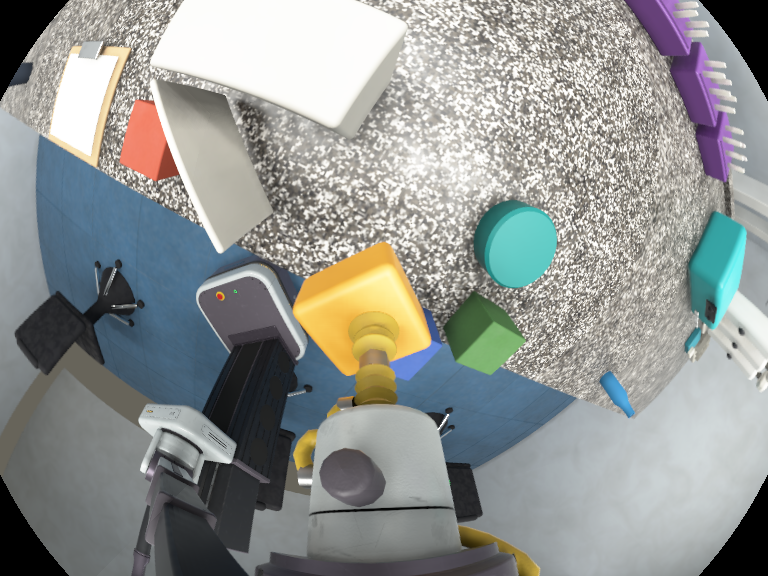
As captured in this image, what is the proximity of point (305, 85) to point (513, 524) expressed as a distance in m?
3.985

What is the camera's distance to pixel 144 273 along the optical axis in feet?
3.965

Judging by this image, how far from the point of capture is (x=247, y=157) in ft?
0.885

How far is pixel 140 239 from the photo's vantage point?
3.581ft

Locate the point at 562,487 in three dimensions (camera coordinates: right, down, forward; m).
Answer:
(2.040, 2.280, 1.792)

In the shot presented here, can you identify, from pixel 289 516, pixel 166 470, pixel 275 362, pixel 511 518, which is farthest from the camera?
pixel 289 516

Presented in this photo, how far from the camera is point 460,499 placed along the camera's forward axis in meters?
1.325

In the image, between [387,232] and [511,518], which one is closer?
[387,232]

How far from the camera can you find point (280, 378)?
107.9cm

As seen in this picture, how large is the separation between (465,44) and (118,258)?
86.85 inches

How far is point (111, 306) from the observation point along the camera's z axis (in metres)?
1.117

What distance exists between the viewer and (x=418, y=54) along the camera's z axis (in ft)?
0.768

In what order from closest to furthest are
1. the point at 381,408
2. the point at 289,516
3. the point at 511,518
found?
the point at 381,408 → the point at 511,518 → the point at 289,516

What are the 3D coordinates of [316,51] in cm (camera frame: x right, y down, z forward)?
(-4.5, -15.8, 11.6)

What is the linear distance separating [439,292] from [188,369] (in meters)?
2.259

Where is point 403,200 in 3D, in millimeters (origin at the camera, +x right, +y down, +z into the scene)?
(27, -120, 339)

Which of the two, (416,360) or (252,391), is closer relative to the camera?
(416,360)

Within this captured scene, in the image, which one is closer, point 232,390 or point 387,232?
point 387,232

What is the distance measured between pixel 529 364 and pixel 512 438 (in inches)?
116.45

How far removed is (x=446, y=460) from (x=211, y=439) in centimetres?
305.9

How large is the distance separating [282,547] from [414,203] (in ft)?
16.747

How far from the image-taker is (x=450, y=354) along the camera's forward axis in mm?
1661

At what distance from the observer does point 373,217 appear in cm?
34.9
